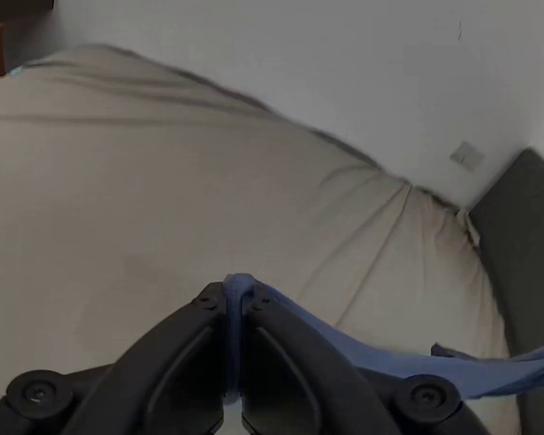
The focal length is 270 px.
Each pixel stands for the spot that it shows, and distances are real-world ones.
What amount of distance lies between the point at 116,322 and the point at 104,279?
0.074m

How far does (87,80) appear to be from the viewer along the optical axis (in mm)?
627

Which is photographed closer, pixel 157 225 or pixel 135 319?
pixel 135 319

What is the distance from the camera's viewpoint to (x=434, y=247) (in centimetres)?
86.4

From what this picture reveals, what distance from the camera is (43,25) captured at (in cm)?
73.4

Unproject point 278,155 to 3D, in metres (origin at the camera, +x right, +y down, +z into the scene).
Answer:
(0.022, -0.184, 0.801)

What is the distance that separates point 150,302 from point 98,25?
1.120 m

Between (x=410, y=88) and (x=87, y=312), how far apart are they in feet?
3.679

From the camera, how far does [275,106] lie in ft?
3.205

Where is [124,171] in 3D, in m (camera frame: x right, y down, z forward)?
(-0.311, -0.089, 0.512)

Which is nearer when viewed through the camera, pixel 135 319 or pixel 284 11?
pixel 135 319

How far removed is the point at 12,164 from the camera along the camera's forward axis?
373mm

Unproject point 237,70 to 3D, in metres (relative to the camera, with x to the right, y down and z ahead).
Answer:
(-0.119, -0.537, 0.889)

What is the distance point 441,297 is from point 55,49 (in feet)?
6.042

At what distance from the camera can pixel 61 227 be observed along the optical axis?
1.228 feet

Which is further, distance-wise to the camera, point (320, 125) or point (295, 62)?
point (320, 125)

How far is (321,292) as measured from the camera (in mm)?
547

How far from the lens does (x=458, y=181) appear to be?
1098 mm

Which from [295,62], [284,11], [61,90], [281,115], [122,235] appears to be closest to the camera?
[122,235]

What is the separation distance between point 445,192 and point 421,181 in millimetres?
159

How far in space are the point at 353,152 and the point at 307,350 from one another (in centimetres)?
109.3

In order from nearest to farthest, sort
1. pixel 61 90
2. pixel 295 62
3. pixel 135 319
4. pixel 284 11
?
pixel 135 319 → pixel 61 90 → pixel 284 11 → pixel 295 62

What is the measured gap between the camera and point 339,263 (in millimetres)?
621
